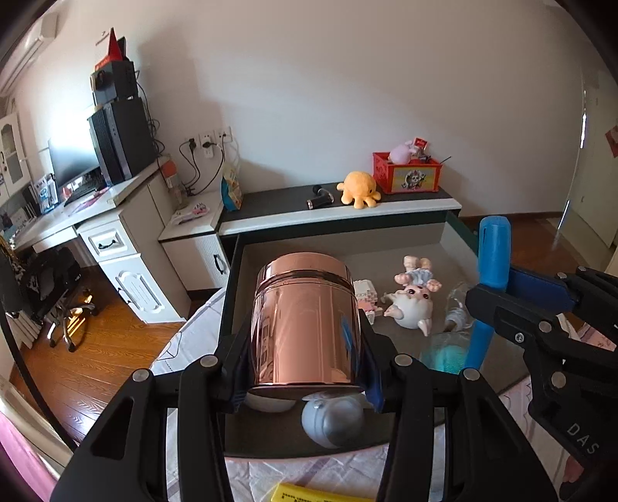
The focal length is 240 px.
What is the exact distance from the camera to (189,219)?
3.320ft

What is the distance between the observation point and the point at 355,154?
1.193m

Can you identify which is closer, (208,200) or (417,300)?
(417,300)

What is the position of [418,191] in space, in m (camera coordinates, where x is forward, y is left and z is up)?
(1.119, -0.604, 0.328)

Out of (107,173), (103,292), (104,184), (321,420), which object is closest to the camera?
(321,420)

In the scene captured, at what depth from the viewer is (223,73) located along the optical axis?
0.858 meters

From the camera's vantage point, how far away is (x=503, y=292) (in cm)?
8.0

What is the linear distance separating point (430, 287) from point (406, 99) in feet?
4.148

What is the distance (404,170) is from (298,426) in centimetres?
115.9

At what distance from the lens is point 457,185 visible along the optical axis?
1348 millimetres

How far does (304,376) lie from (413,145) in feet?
4.512

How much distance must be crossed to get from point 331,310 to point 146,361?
1263 millimetres

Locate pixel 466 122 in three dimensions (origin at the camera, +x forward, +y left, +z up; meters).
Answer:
(1.067, -1.035, 0.832)

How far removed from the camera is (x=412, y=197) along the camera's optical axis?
1074 mm

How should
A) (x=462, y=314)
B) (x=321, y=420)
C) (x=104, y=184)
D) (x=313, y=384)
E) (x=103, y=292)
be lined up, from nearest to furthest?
(x=313, y=384), (x=321, y=420), (x=462, y=314), (x=104, y=184), (x=103, y=292)

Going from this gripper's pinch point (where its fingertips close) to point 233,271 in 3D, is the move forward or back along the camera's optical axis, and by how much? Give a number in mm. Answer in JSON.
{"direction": "forward", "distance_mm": 102}

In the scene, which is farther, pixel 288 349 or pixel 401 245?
pixel 401 245

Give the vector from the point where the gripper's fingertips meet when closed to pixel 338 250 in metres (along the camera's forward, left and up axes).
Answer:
(0.170, -0.046, 0.039)

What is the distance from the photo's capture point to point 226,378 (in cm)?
7.0

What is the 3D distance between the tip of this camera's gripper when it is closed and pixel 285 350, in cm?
5.8

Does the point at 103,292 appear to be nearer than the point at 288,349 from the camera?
No

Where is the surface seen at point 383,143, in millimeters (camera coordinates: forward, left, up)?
(1161, -444, 608)

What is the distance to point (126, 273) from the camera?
85.4 centimetres

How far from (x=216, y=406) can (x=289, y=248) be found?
0.771ft

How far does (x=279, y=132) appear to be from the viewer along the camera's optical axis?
108.8 centimetres

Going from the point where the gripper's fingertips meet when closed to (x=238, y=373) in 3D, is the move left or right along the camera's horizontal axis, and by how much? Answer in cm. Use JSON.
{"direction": "left", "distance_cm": 2.2}

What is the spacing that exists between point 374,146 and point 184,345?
1.284 meters
